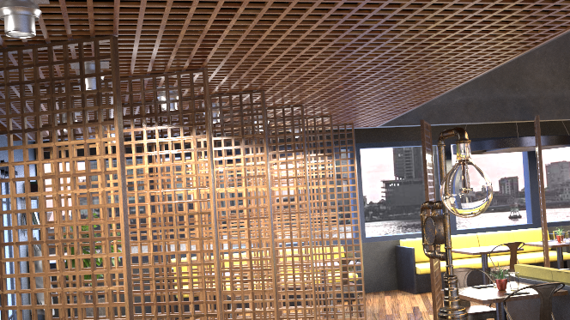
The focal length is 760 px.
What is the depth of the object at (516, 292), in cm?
714.4
